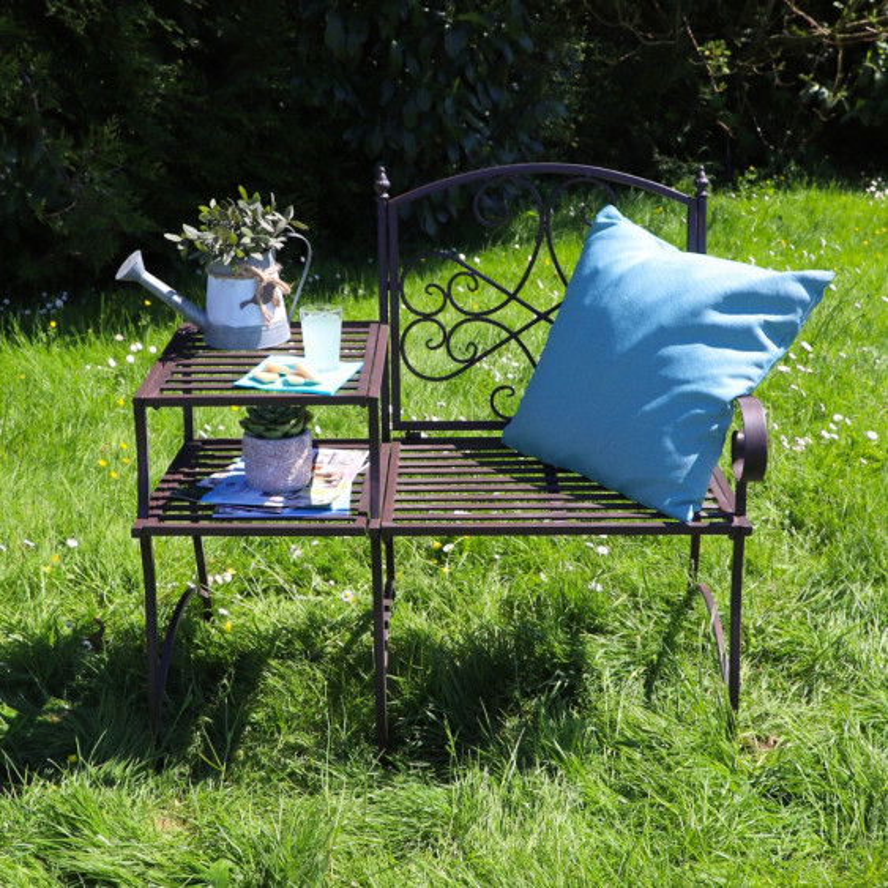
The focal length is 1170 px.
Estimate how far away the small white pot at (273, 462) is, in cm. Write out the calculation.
Opposite edges: (243, 462), (313, 462)
Real span ≈ 13.3 cm
Span in the image = 313 - 243 = 70 px
Distance = focal length · real span / span in the image = 1170 · 13.3 / 70 = 222.3 cm
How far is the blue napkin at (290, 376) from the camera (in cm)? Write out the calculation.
Opposite edges: (235, 384), (362, 363)
Real span ≈ 23.7 cm
Span in the image = √((362 - 235)² + (384 - 363)²) = 129 px
Distance = focal length · real span / span in the image = 1170 · 23.7 / 129 = 215.0 cm
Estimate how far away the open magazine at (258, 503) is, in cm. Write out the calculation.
Opposite edges: (198, 483), (353, 483)
Real span ≈ 29.7 cm
Span in the image = 353 - 198 = 155 px
Distance = focal length · real span / span in the image = 1170 · 29.7 / 155 = 224.2 cm
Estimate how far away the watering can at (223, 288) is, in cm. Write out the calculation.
Opposite edges: (116, 279), (311, 259)
Real span ≈ 39.1 cm
Span in the image = √((311 - 116)² + (279 - 259)²) = 196 px
Distance = focal length · real span / span in the image = 1170 · 39.1 / 196 = 233.4 cm
